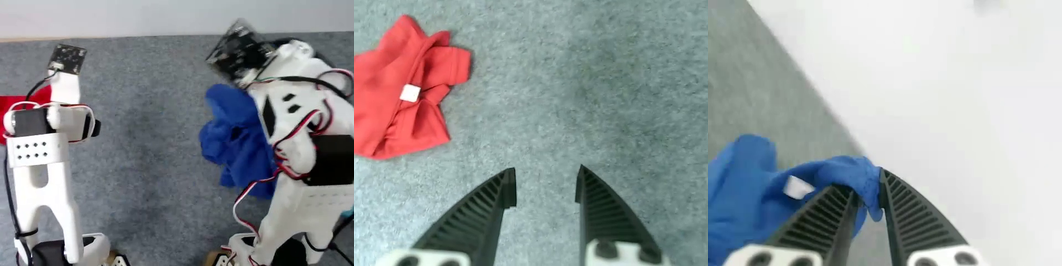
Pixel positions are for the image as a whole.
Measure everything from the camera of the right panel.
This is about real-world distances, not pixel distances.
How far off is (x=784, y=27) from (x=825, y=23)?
0.09m

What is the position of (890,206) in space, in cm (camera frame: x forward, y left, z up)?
(10.3, 0.0, -3.0)

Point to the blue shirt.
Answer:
(752, 188)

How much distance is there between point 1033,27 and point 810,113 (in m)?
0.42

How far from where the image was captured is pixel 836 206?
104 mm

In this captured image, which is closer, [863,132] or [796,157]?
[796,157]

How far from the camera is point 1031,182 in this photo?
1.583 feet

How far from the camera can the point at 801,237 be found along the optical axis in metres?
0.08

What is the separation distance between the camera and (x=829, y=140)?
0.52m

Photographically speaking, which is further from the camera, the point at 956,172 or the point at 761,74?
the point at 956,172

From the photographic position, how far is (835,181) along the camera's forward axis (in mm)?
118

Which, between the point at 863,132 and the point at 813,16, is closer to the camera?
the point at 813,16

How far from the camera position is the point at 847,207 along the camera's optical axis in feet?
0.34

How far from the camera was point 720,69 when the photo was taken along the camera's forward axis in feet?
1.26

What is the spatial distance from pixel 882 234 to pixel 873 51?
388 millimetres

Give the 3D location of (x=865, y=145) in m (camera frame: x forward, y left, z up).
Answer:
(0.578, 0.056, -0.029)

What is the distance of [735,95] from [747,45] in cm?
10.5

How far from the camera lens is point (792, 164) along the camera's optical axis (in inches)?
17.01
